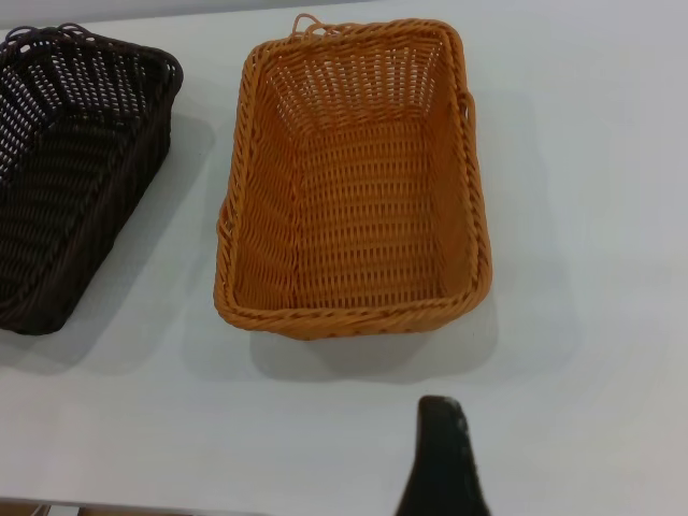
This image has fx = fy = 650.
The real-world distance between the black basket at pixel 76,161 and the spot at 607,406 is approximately 52 centimetres.
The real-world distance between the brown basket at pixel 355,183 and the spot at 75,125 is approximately 30 centimetres.
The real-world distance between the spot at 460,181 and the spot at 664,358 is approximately 19 centimetres.
